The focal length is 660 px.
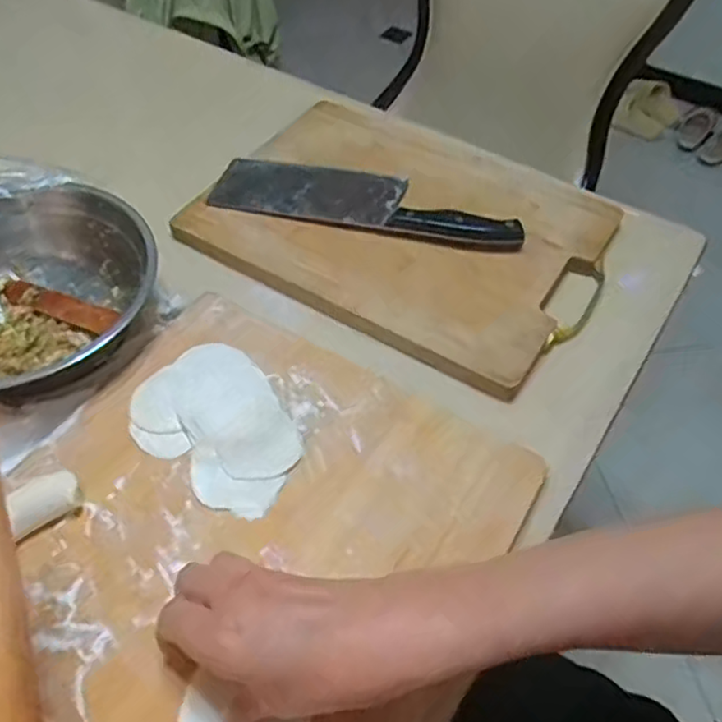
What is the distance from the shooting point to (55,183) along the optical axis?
55.1cm

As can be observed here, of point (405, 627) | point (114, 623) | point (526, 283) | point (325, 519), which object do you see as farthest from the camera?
point (526, 283)

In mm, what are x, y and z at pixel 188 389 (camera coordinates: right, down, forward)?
(-126, 21, 479)

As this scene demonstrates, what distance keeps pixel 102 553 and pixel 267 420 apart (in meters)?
0.135

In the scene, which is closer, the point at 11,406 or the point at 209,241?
the point at 11,406

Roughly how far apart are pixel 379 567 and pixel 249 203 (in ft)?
1.199

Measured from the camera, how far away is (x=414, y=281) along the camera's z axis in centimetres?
55.7

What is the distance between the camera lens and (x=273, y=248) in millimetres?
585

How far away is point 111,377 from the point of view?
0.500 meters

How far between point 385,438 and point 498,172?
1.080 feet

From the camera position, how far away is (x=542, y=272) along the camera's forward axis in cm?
56.3

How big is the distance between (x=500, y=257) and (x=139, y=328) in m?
0.313

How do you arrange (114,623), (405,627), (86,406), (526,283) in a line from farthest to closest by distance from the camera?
(526,283) → (86,406) → (114,623) → (405,627)

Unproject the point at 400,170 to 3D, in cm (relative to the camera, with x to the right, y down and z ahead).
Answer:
(4.0, -19.1, 65.9)

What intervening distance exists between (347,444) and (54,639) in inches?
8.46

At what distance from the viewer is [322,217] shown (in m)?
0.604

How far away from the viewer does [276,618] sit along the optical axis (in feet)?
1.015

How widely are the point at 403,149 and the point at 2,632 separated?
55.6 centimetres

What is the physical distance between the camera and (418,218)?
0.589 meters

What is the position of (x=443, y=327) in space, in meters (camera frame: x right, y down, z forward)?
(0.068, -0.027, 0.535)

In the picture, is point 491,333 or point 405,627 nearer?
point 405,627

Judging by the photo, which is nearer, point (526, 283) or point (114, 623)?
point (114, 623)

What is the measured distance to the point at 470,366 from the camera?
0.509 m
